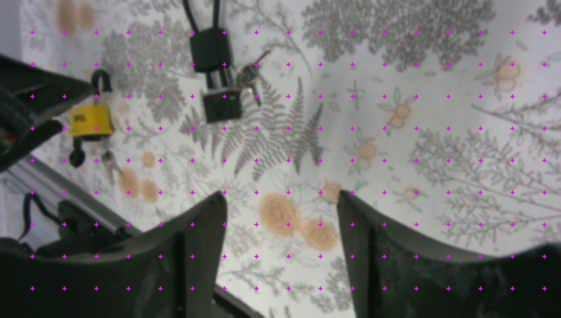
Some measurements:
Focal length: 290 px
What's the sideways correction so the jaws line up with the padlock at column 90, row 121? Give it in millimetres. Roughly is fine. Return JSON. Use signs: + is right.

{"right_mm": -222}

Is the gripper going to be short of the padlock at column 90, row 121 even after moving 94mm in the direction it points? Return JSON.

{"estimate": true}

